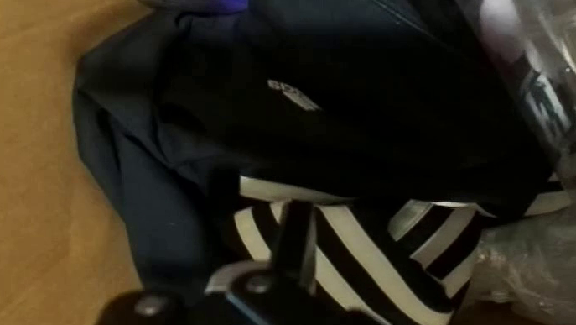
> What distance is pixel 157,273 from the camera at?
~29.5 cm
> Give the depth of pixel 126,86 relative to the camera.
~29.9 cm
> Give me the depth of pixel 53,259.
~32.3 cm
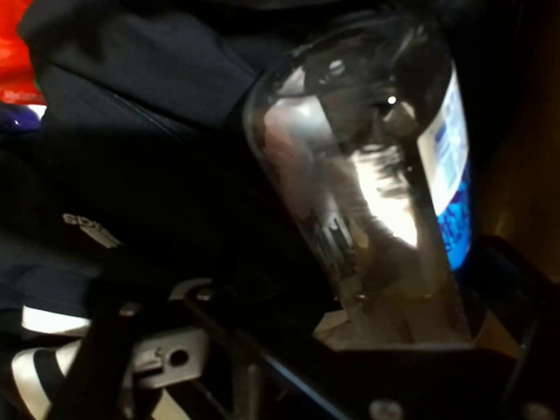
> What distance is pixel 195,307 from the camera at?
~11.0 cm
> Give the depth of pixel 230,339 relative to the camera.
~9.5 cm
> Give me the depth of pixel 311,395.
~7.5 cm
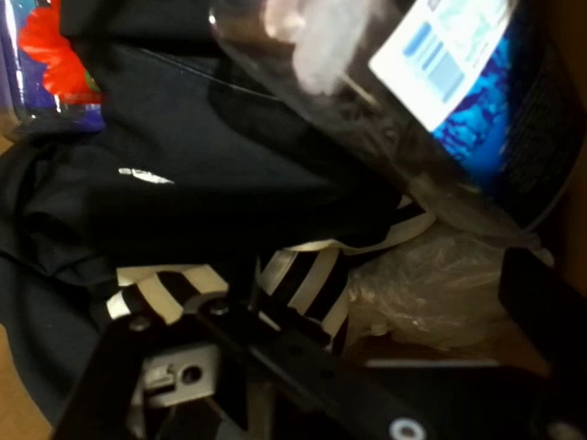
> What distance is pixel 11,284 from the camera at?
~22.3 cm
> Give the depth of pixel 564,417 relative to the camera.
~7.1 cm
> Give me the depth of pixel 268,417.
~9.9 cm
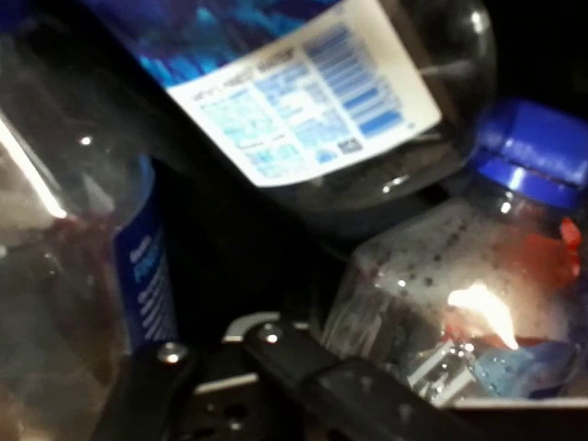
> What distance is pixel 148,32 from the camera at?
~11.6 cm
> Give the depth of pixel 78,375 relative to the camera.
~13.4 cm
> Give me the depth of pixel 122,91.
~14.2 cm
